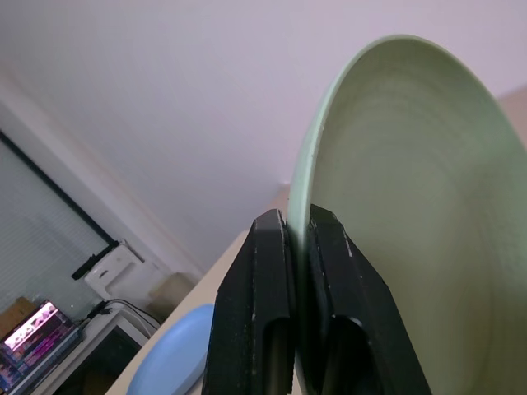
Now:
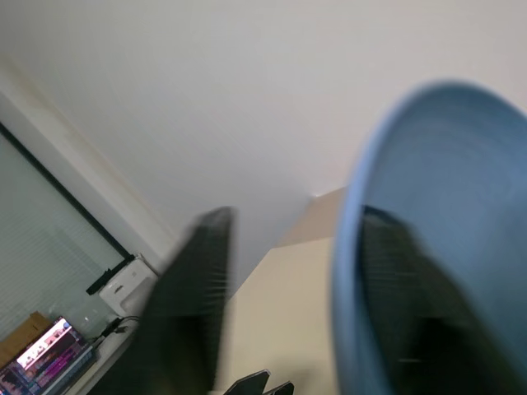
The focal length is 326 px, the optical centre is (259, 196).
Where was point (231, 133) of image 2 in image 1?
[206, 125]
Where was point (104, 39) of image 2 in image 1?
[83, 33]
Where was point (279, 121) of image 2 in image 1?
[249, 115]
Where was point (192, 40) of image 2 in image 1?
[167, 38]
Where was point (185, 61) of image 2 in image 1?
[161, 57]
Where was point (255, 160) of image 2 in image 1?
[229, 151]
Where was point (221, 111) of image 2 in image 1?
[196, 105]
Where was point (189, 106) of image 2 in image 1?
[166, 99]
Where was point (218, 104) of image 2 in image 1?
[193, 98]
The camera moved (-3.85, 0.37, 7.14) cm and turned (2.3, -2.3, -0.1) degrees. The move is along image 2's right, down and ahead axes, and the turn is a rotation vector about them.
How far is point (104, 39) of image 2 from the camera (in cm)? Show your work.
Match in image 1: (83, 33)
Lens distortion: small
With the camera's turn undone = (83, 33) rotated by (-2.3, 2.3, 0.1) degrees = (103, 52)
Shift in y = 52 − 39 = 13 px
Pixels from centre = 52 − 196 = -144 px
Depth = (focal length × move down − pixels from centre × move ahead) / shift = (326 × 0.37 − (-144) × 7.14) / 13 = (120.62 − (-1028.16)) / 13 = 1148.78 / 13 = 88.4 cm
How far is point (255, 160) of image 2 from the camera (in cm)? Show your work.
Match in image 1: (229, 151)
Lens distortion: small
With the camera's turn undone = (229, 151) rotated by (-2.3, 2.3, 0.1) degrees = (242, 164)
Shift in x = 242 − 255 = -13 px
Pixels from centre = 242 − 259 = -17 px
Depth = (focal length × move right − pixels from centre × move ahead) / shift = (326 × (-3.85) − (-17) × 7.14) / (-13) = (-1255.1 − (-121.38)) / (-13) = -1133.72 / (-13) = 87.2 cm
